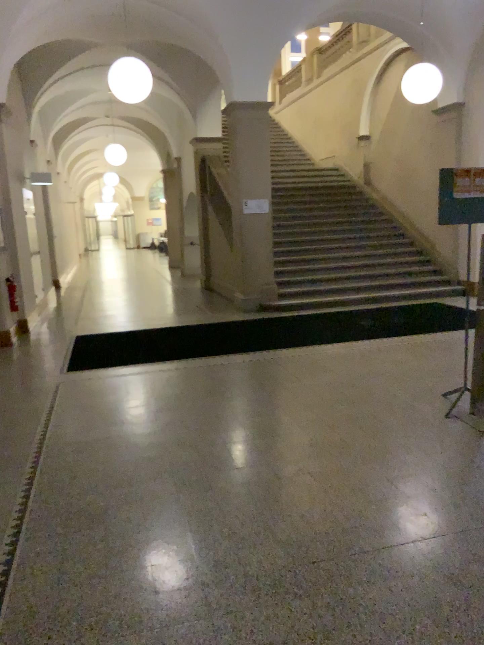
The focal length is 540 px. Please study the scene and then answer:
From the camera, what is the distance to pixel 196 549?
2.51 meters

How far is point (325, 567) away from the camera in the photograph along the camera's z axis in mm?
2355

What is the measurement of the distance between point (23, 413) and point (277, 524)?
8.68 ft

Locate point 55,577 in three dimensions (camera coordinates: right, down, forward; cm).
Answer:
(-81, 115, 236)

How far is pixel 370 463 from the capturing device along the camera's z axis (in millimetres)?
3293

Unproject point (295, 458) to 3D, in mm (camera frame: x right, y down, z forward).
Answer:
(343, 909, 3414)

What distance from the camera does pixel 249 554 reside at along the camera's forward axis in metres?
2.46

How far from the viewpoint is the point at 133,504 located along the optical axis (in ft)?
9.68

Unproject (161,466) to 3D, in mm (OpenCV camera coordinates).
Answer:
(-502, 950, 3389)

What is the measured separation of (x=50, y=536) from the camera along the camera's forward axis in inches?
106

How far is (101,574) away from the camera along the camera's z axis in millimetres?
2367

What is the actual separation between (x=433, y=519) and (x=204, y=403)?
224 cm

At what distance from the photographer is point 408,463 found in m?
3.26

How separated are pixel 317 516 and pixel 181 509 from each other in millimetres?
721

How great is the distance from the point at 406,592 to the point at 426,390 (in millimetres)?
2527

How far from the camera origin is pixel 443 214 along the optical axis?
388 centimetres

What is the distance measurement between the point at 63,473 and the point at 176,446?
2.46ft
